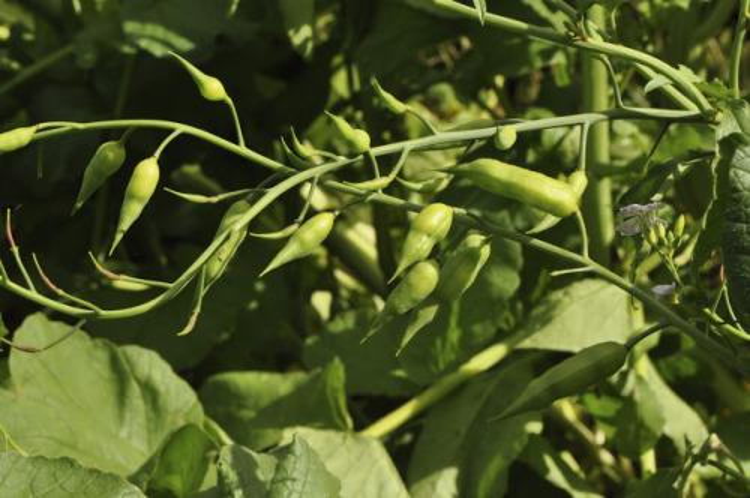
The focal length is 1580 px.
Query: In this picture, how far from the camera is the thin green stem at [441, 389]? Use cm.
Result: 65.5 cm
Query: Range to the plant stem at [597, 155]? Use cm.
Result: 67.5 cm
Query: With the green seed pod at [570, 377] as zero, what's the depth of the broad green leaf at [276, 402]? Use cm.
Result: 12.6 cm
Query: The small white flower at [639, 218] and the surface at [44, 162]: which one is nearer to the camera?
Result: The small white flower at [639, 218]
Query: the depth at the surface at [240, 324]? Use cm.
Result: 73.2 cm
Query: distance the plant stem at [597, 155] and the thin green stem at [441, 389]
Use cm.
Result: 12.1 cm
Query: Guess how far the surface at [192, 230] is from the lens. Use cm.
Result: 75.7 cm
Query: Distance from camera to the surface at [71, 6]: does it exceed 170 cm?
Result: No
